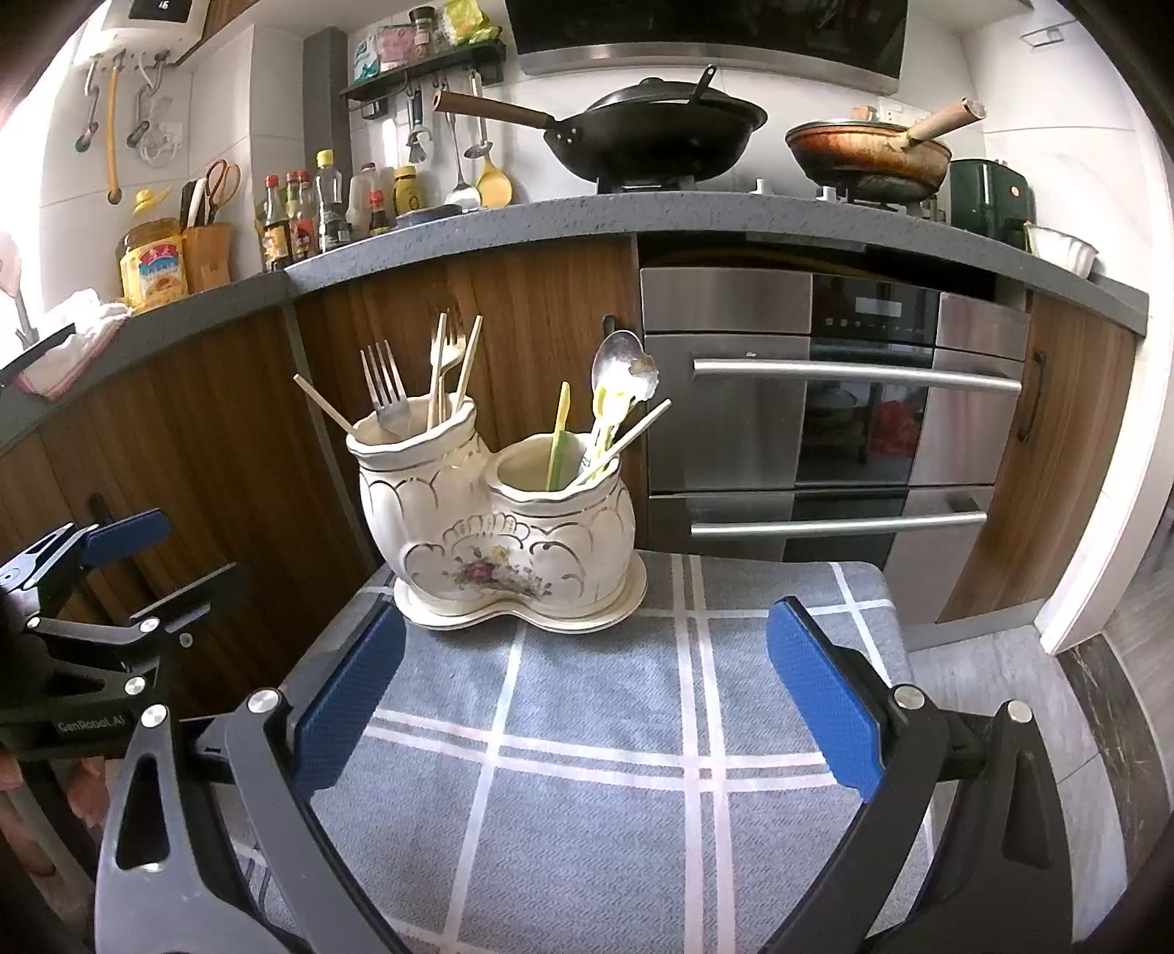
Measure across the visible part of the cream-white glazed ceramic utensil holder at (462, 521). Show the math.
Real size ≈ 16.5 cm
Edges: (364, 510), (633, 518)
Size in pixels = sqrt((633 - 364)^2 + (518 - 510)^2) = 269 px
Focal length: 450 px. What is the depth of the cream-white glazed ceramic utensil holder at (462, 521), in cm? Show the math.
Depth = focal length * real size / size in pixels = 450 * 16.5 / 269 = 27.6 cm
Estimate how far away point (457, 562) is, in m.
0.265
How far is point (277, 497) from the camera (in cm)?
50.9
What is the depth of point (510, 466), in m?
0.286
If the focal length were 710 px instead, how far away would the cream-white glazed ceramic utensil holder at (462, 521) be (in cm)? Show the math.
Depth = focal length * real size / size in pixels = 710 * 16.5 / 269 = 43.6 cm
